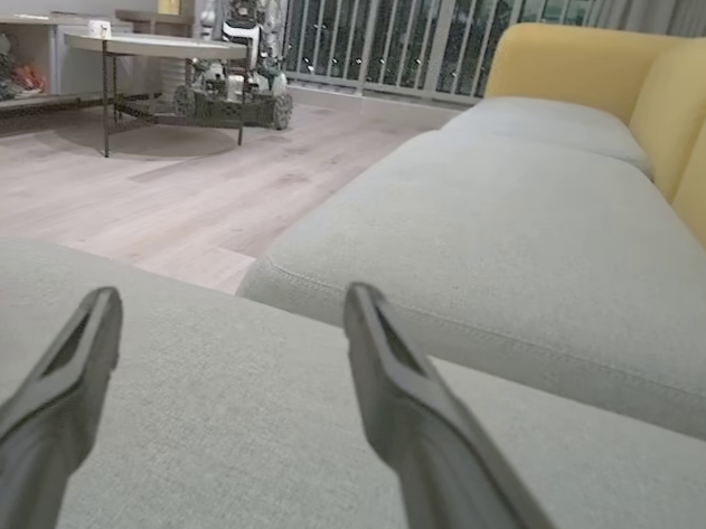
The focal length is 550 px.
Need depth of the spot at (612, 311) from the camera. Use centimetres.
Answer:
About 61.5 centimetres.
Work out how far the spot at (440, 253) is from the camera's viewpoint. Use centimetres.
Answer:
About 67.2 centimetres.
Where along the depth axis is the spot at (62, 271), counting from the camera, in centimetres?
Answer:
About 44.7 centimetres.
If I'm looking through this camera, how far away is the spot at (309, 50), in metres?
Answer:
About 4.221 metres.
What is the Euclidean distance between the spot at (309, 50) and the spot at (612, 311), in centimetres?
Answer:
About 402.0 centimetres.
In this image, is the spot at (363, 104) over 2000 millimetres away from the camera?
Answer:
Yep.
